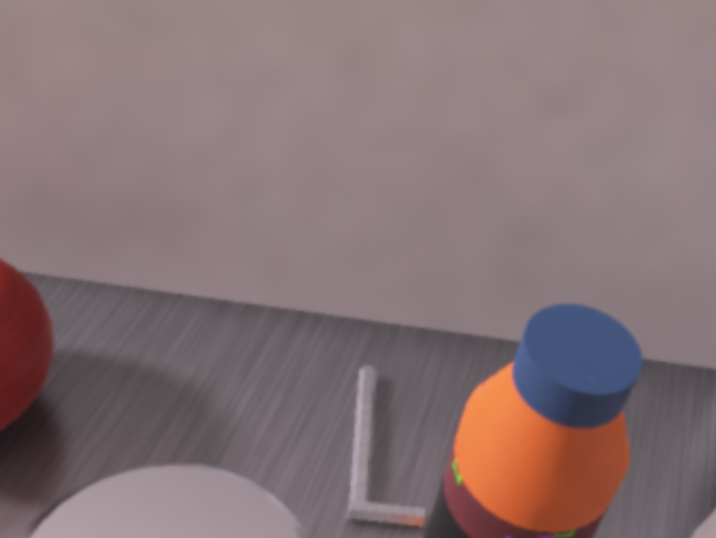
The hex key at (364,464) lies at roughly 33.8 cm from the camera.
Between the bottle at (527,481) and the spot at pixel (124,141), the greater distance from the camera belongs to the spot at pixel (124,141).
The distance from the camera to the spot at pixel (576,111) is 32.4 cm.
